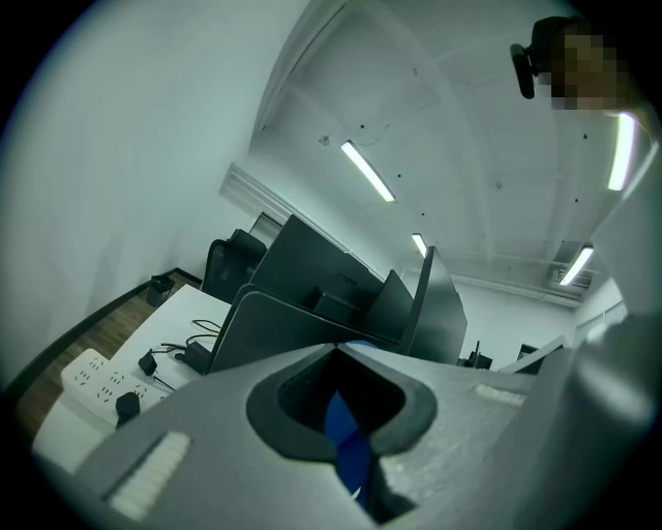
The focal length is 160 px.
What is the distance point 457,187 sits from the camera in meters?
2.000

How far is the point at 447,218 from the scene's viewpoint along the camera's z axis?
8.792ft

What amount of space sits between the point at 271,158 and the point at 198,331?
126.60 inches

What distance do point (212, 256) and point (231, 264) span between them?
15.2cm

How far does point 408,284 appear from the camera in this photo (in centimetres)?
437.2

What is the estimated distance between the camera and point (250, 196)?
259.4 centimetres

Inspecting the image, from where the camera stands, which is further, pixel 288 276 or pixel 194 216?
pixel 194 216

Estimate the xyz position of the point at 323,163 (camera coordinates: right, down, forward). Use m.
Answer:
(-0.190, -2.149, 2.885)

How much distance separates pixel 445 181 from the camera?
2.051m

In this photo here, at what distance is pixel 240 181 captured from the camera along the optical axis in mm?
2395

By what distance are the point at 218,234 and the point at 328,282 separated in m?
2.856

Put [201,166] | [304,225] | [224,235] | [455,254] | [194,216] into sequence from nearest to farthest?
1. [304,225]
2. [201,166]
3. [194,216]
4. [224,235]
5. [455,254]

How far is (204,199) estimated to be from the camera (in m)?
1.771

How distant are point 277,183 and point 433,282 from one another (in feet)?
10.371

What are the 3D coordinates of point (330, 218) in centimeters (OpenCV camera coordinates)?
(-4.3, -105.9, 336.6)

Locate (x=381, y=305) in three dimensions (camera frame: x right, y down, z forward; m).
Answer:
(0.163, 0.131, 0.501)

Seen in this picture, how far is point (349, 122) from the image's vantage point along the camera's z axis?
6.275ft

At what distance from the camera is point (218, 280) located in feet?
3.122

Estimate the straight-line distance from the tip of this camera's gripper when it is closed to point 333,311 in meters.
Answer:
0.371

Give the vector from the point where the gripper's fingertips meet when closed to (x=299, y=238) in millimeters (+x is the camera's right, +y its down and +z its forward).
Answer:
(-97, -129, 301)

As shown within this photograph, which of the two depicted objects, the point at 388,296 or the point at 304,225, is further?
the point at 388,296

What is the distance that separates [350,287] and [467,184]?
9.147ft

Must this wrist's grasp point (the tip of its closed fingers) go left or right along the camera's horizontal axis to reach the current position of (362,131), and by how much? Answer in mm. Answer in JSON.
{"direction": "right", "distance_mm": 465}

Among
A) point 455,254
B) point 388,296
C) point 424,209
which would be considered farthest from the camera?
point 455,254

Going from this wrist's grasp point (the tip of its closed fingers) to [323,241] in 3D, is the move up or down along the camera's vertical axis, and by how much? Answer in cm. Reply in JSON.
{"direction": "up", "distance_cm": 12.6}

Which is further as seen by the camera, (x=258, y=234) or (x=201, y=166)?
(x=258, y=234)

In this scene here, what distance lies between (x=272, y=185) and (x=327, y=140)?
4.290 ft
